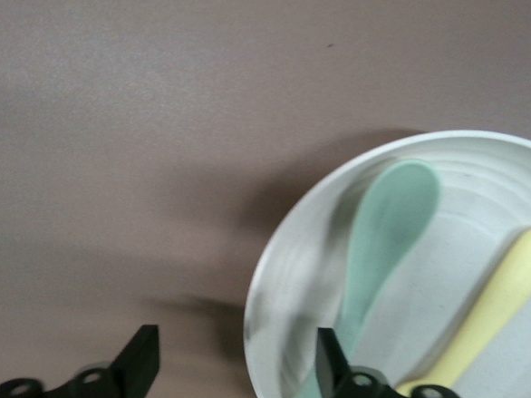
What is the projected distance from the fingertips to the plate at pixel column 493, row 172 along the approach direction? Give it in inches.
1.1in
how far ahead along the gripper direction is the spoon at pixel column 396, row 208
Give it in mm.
19mm
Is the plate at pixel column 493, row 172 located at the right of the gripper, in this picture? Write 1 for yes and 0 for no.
1
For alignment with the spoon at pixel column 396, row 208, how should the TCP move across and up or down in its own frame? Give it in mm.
right: 80mm, up: 67mm
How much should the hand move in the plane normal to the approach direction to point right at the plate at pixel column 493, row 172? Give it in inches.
right: 5.3in, up: 3.4in
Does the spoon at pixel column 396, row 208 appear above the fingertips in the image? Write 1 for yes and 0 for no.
1
